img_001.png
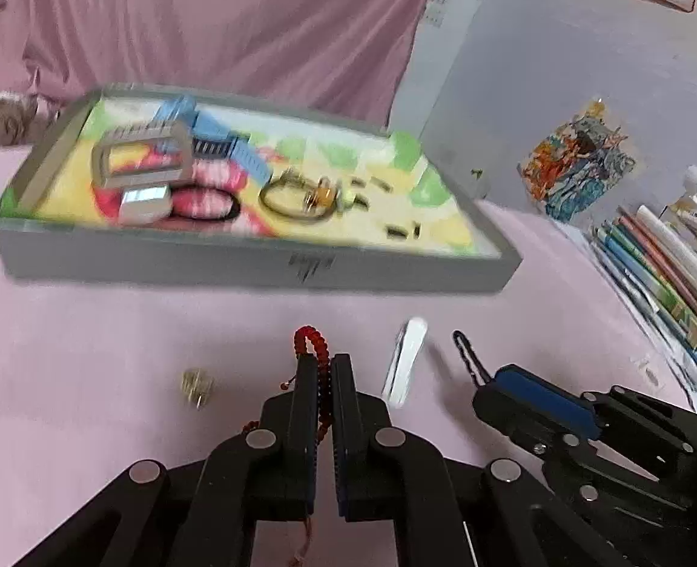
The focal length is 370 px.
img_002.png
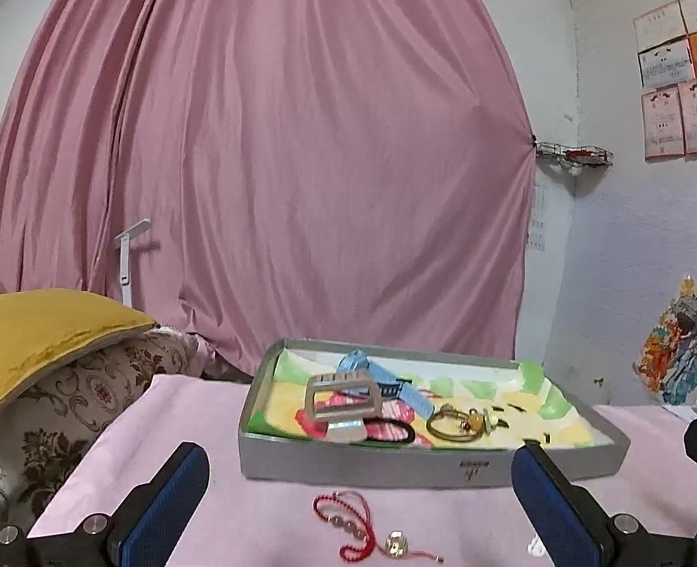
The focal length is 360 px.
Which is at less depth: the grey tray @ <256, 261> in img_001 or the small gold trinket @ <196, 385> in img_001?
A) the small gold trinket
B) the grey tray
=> A) the small gold trinket
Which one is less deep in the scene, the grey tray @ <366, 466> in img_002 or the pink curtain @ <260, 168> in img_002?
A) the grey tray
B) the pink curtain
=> A) the grey tray
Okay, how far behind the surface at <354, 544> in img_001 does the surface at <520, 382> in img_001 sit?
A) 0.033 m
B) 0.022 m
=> A) 0.033 m
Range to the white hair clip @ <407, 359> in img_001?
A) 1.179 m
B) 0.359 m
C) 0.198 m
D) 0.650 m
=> C) 0.198 m
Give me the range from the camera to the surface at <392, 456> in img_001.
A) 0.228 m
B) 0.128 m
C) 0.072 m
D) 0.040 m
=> C) 0.072 m
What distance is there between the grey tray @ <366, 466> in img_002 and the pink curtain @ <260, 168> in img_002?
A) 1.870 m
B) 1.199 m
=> B) 1.199 m
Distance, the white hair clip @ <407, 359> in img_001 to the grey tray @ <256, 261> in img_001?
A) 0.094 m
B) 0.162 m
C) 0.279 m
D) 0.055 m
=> A) 0.094 m
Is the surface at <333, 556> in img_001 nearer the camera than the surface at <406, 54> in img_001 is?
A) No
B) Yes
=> B) Yes
